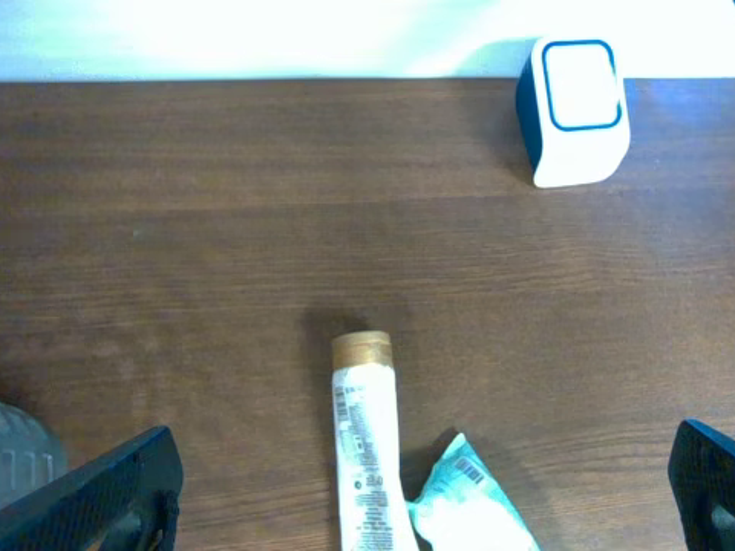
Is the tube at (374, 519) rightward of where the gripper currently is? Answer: No
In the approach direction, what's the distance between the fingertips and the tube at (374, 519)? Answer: Close to 0.17 meters.
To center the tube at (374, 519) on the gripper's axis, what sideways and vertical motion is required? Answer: Move the gripper 0.04 meters left and 0.23 meters down.
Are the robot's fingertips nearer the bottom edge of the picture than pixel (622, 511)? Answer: No.
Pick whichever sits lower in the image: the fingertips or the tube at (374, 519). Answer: The tube at (374, 519) is lower in the image.
